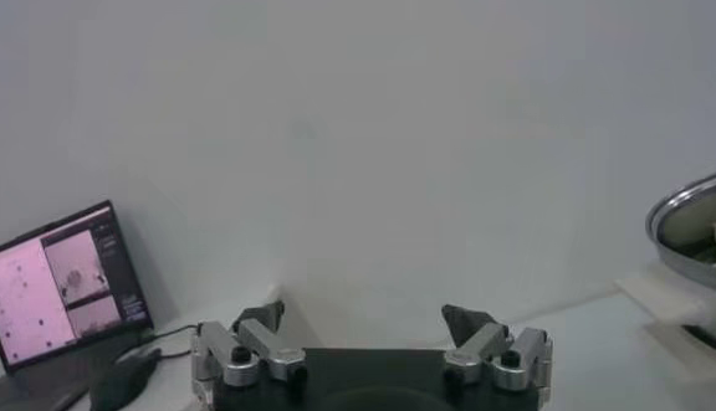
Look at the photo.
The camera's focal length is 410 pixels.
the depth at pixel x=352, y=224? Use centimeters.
The depth is 71.0 cm.

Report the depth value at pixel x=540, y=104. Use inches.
Somewhere near 25.3 in.

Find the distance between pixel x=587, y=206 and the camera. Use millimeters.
662 mm, roughly.

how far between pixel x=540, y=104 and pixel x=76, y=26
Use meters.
Best guess: 0.797 m.

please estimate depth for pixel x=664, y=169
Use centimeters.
About 64.0 cm from the camera.

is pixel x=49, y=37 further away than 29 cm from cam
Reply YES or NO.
YES

